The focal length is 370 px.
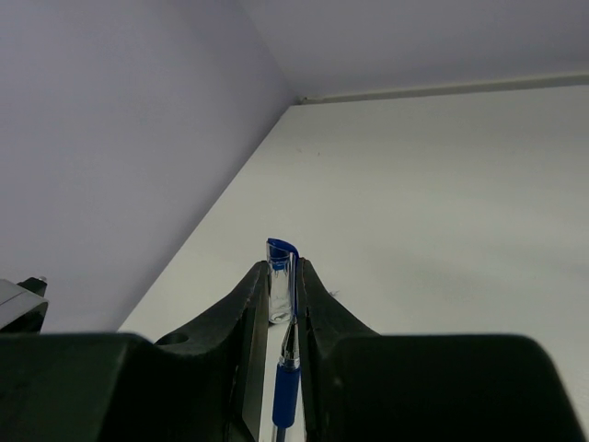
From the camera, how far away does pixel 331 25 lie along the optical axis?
63.0cm

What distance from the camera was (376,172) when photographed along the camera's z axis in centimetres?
53.2

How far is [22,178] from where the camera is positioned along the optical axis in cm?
51.9

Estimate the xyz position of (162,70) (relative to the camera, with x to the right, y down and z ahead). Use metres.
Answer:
(-0.233, -0.267, 0.630)

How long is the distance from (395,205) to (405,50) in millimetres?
290

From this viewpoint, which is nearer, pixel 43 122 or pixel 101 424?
pixel 101 424

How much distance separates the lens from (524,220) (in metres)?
0.37

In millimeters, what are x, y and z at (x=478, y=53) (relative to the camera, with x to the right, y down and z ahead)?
(268, -250, 530)

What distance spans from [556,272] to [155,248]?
608mm

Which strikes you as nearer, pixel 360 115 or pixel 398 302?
pixel 398 302

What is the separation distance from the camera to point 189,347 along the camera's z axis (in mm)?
66

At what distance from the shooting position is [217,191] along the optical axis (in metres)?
0.75

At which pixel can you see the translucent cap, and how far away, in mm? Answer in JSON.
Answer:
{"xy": [282, 251], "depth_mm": 147}

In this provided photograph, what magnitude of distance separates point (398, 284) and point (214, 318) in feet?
1.12

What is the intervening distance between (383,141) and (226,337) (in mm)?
540

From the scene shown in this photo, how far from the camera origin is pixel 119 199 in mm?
617

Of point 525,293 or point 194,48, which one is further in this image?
point 194,48

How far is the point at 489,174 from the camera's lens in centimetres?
42.8
